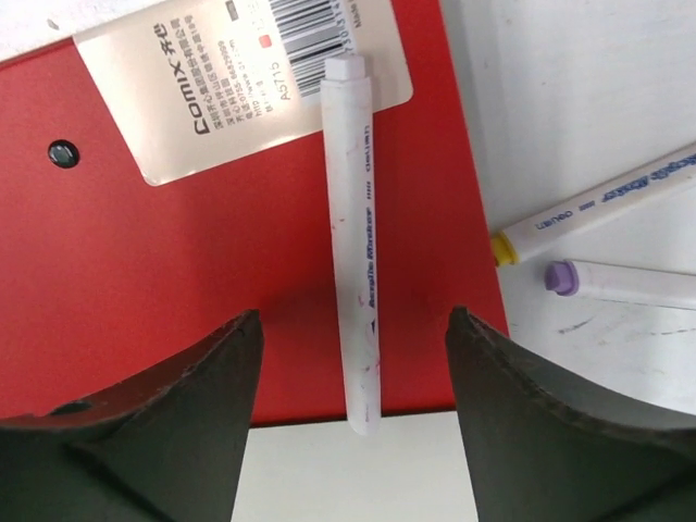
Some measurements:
closer one (the white marker at (x=352, y=218), the desk at (x=657, y=359)):
white marker
the red folder at (x=113, y=271) z distance from camera (m):
0.15
point (x=583, y=488) camera range (m):
0.06
point (x=325, y=420) camera depth (m):
0.17
real distance the white marker at (x=352, y=218) to the red folder at (x=113, y=271) (m):
0.08
